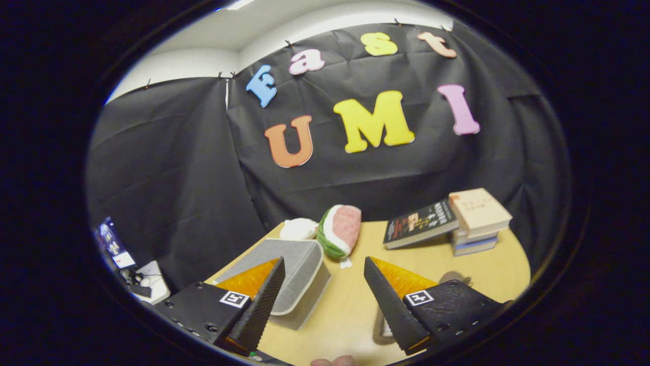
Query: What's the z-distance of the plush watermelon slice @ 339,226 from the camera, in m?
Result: around 0.549 metres
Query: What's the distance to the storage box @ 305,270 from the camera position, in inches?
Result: around 12.4 inches
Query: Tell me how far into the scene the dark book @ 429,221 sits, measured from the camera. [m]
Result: around 0.453 metres
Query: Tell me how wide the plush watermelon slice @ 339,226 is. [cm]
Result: around 14.8 centimetres
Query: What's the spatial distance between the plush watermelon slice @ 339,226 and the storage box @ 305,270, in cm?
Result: around 25.6 centimetres
